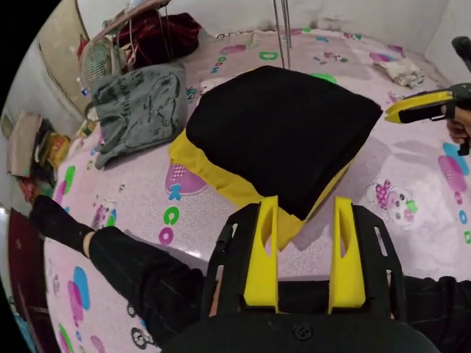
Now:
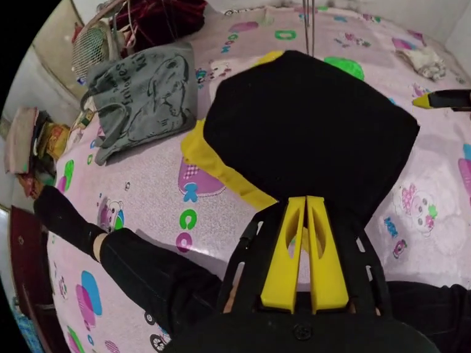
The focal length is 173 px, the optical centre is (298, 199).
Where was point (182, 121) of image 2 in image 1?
[171, 130]
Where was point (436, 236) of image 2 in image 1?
[417, 230]
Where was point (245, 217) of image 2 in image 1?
[222, 215]
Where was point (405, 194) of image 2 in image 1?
[379, 190]
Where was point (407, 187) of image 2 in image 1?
[381, 183]
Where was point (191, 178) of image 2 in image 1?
[177, 180]
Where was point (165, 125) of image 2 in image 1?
[157, 134]
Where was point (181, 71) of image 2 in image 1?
[173, 87]
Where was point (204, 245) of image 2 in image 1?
[184, 239]
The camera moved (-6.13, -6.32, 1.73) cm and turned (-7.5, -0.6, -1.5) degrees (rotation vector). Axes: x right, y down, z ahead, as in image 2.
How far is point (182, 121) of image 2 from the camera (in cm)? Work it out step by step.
In image 1: (171, 130)
Lens distortion: too large to triangulate
Depth by eye ≈ 37.2 cm
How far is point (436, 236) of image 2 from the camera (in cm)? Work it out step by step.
In image 1: (417, 230)
Lens distortion: too large to triangulate
Depth by eye ≈ 39.4 cm
